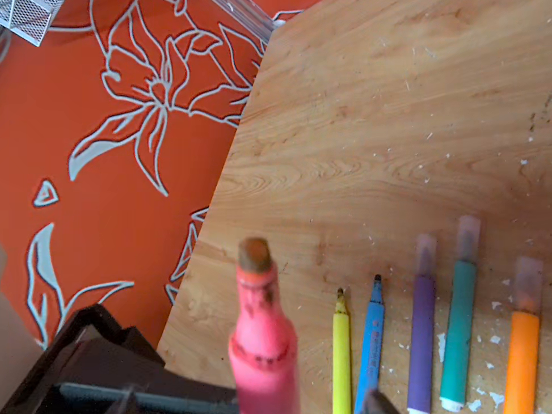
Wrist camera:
Zoomed in at the top of this image and scrolling down, which of the purple pen at (x=420, y=379) or the blue pen at (x=374, y=315) comes into view first?
=> the blue pen
Would a small rightward step of the gripper, as seen by the wrist camera, shrink its side-to-side gap to the blue pen at (x=374, y=315)?
=> yes
Suppose the image is mirrored top-to-bottom; is the purple pen at (x=420, y=379) then positioned higher in it than the blue pen at (x=374, y=315)?
=> yes
If a laser dot intended for the teal pen at (x=458, y=339) fell on the blue pen at (x=374, y=315), would the dot be off to the left or right of where it should be?
=> left
